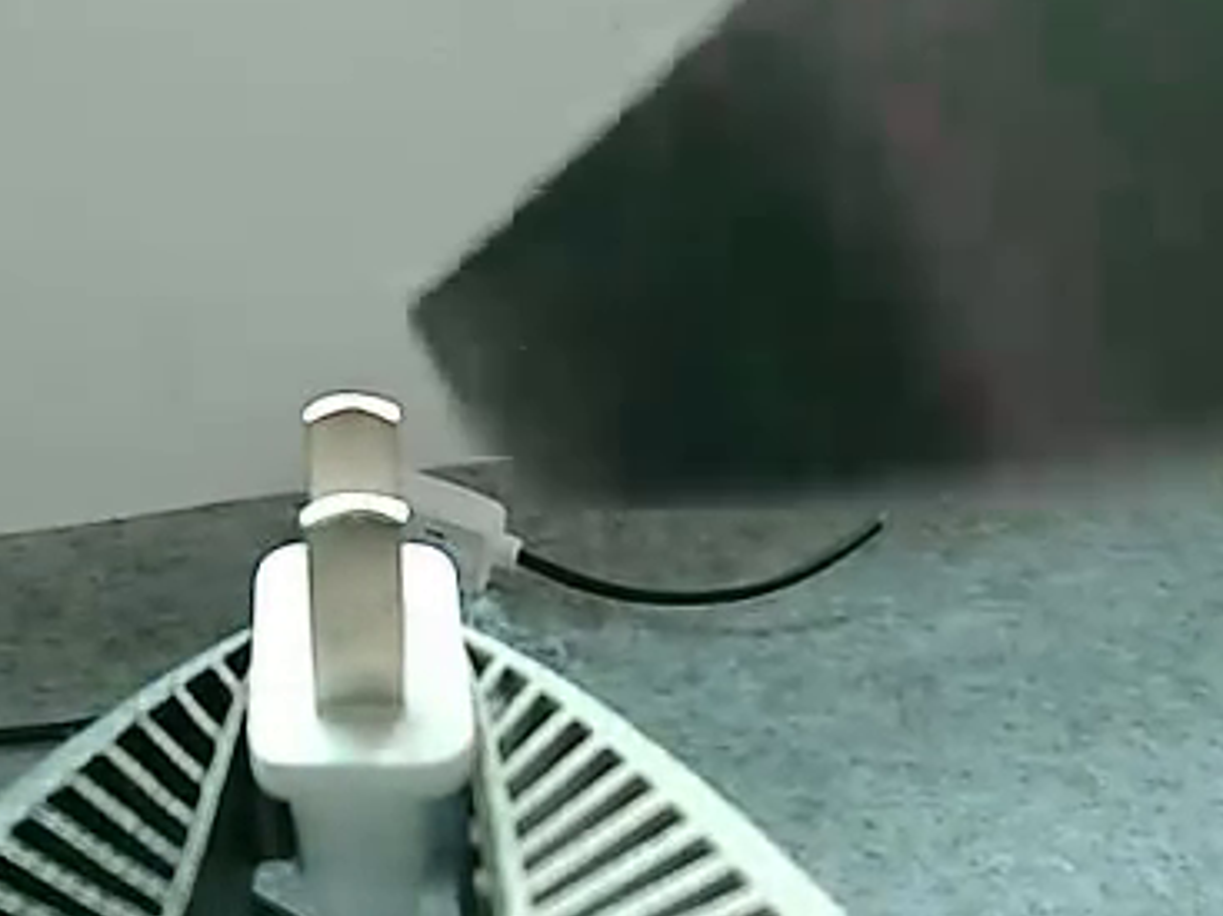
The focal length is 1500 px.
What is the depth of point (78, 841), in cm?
10.2
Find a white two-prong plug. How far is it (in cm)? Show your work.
Position in the image: (348, 637)
Endpoints: (248, 724), (474, 724)
Span in the image = 474 − 248 = 226 px
Actual span ≈ 1.7 cm
Distance from the camera = focal length × actual span ÷ span in the image = 1500 × 1.7 ÷ 226 = 11.3 cm
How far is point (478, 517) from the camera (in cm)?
46.4
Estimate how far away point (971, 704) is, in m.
0.452
